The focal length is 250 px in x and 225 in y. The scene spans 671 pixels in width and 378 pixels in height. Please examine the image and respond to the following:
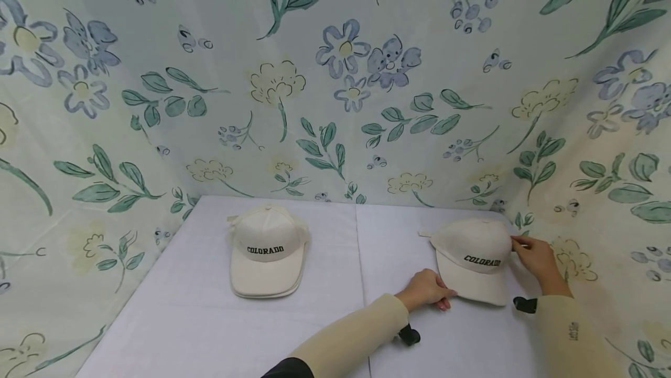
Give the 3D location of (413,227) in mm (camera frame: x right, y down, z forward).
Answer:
(251, 132, 749)

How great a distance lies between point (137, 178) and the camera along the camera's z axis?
549 millimetres

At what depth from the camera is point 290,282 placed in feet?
1.838

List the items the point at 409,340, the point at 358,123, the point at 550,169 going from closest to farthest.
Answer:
the point at 409,340
the point at 358,123
the point at 550,169

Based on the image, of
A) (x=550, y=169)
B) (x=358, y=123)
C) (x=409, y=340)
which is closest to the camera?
(x=409, y=340)

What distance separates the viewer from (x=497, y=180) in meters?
0.730

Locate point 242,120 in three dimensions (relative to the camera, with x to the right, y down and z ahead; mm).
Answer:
(-213, -183, 595)

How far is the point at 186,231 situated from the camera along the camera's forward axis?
68.5 cm

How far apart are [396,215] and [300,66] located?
54.6 cm

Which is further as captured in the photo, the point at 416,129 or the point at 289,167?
the point at 289,167

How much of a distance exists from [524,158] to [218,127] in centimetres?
82.4

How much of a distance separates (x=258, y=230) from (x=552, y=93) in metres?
0.727

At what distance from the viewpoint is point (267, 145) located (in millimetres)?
650

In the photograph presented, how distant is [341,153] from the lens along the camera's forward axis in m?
0.675

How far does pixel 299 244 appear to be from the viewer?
1.968ft

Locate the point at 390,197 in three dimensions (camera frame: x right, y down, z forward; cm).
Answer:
(19.2, 3.3, 79.3)

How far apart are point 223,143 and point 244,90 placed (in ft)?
0.572

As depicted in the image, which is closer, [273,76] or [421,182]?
[273,76]

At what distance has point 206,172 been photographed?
72.6 centimetres

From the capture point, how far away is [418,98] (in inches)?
22.07

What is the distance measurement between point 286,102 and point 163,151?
374 mm

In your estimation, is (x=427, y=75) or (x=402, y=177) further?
(x=402, y=177)

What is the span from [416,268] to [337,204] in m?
0.314
